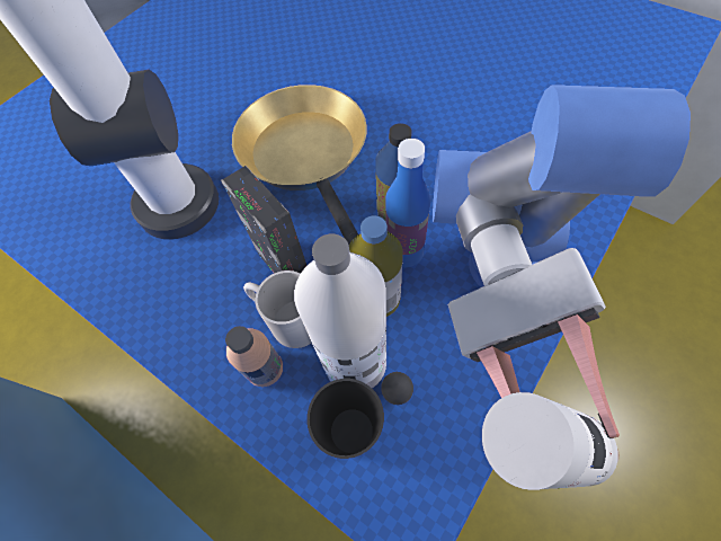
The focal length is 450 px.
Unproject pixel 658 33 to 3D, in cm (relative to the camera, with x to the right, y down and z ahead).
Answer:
(61.9, -49.2, 92.8)

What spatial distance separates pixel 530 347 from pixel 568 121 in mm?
378

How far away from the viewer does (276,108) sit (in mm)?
855

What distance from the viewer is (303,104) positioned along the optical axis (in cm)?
86.2

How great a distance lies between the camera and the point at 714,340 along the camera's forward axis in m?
1.477

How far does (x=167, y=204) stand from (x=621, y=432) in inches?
55.61

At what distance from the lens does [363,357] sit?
483mm

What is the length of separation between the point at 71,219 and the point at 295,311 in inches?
17.70

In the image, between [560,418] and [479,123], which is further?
[479,123]

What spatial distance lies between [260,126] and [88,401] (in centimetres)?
120.3

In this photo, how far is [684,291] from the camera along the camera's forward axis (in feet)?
5.134

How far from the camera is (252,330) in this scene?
55.8cm

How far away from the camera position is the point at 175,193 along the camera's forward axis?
70.3cm

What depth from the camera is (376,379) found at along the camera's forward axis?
0.594 meters

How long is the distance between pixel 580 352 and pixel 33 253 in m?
0.833

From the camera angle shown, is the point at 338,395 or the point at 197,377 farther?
the point at 197,377

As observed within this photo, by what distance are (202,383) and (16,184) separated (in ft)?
1.833

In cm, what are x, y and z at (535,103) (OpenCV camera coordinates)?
(33.4, -31.9, 85.3)

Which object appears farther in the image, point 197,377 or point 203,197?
point 203,197

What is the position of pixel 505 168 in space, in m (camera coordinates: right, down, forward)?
(0.140, -0.098, 0.431)

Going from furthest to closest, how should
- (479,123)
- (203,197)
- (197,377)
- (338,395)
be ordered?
(479,123), (203,197), (197,377), (338,395)

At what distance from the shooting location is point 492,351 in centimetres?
42.6

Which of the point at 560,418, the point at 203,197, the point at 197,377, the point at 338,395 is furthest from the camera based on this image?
the point at 203,197
